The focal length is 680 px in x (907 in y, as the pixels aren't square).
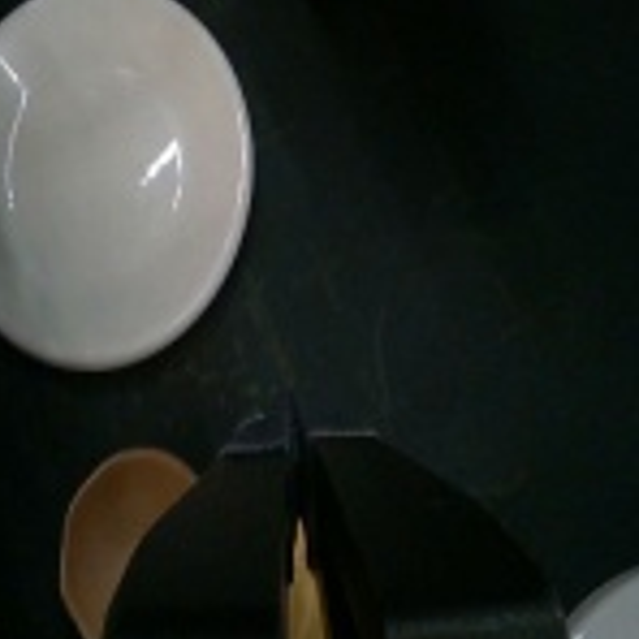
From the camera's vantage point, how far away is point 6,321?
0.197m

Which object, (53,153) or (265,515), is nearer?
(265,515)

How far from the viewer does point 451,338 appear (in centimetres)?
22.7

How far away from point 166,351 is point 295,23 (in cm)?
10.1

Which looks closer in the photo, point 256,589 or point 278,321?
point 256,589

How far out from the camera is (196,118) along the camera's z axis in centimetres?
22.1

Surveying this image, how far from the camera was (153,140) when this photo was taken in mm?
219

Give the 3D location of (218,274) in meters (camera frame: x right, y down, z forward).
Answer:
(-0.032, -0.011, 0.211)

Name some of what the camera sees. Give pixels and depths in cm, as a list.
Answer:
- table (490, 265): 23.4 cm

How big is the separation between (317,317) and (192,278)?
0.137 feet

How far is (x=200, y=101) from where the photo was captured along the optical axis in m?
0.222

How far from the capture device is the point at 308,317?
0.222 metres

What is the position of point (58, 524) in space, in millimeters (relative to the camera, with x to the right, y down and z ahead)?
(-79, 46, 197)

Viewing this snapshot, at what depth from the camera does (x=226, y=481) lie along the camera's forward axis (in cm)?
10.1

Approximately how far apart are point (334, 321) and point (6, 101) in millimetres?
119

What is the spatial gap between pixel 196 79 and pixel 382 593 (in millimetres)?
174

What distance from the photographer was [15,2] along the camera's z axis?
9.14 inches
